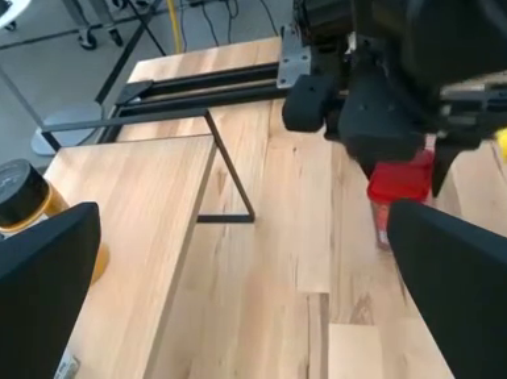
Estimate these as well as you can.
Q1. How much reach is still needed along the approach axis to get level with the red box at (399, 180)? I need it in cm.
A1. 23.5 centimeters.

Q2. Please report the distance between the fingertips and the orange jar at (19, 200). I need it in cm.
A2. 21.8 centimeters.

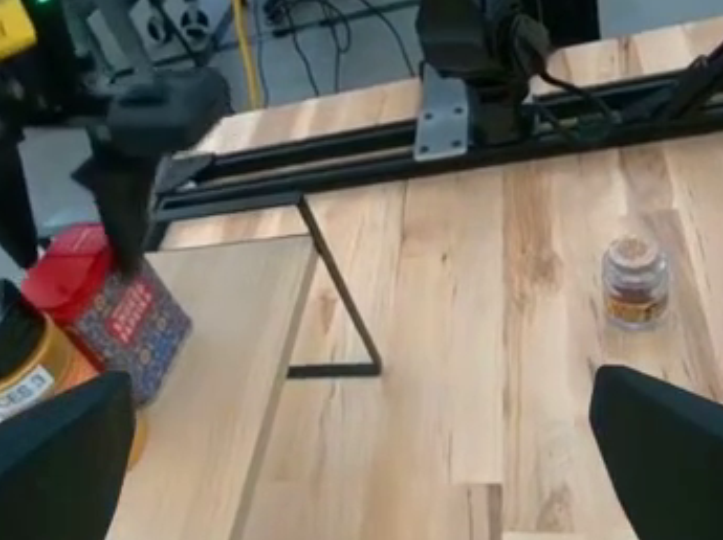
Q3. How much reach is still needed along the approach axis to get level with the red box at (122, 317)? I need it in cm.
A3. 22.5 centimeters.

